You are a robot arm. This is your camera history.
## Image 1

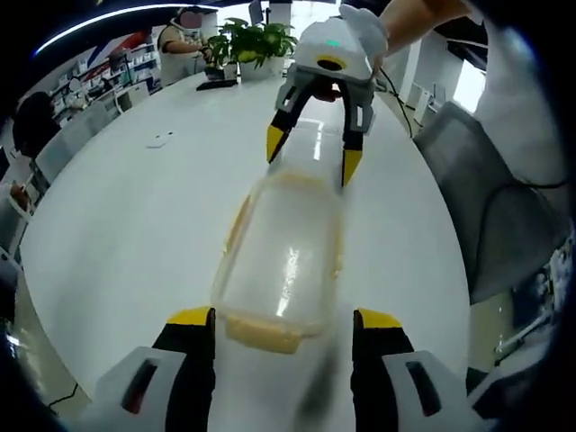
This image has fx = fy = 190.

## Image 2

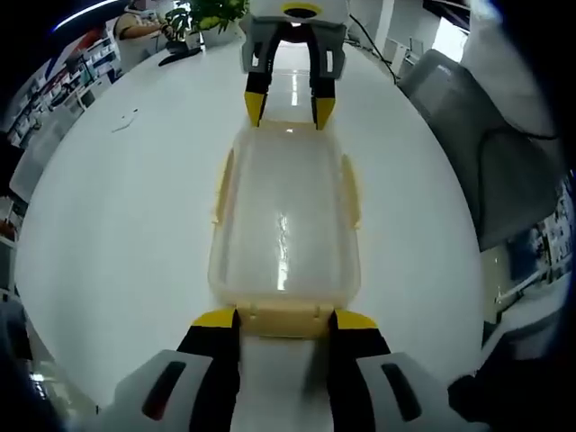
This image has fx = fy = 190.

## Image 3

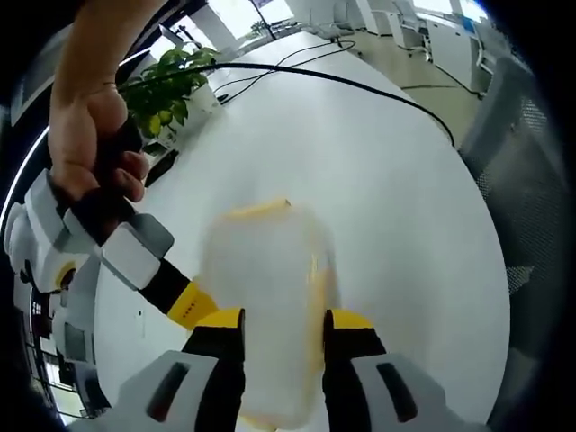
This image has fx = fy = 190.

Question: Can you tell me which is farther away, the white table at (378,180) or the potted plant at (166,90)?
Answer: The potted plant

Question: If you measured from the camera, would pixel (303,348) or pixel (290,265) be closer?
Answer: Pixel (303,348)

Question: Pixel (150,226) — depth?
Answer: ~9.0 centimetres

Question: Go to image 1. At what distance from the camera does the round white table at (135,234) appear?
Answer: ~19.0 centimetres

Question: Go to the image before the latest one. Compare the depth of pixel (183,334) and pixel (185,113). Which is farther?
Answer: Pixel (185,113)

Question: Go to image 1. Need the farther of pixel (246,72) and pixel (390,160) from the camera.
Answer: Pixel (246,72)

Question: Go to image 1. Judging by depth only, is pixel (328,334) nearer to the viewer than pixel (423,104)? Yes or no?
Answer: Yes

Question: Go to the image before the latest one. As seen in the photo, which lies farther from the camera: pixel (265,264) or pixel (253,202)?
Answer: Pixel (253,202)

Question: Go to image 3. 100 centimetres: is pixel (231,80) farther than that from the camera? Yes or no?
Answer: No

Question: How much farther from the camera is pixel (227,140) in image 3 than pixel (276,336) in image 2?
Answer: 27.6 centimetres

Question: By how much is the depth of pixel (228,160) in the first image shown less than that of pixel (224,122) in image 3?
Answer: 16.7 centimetres

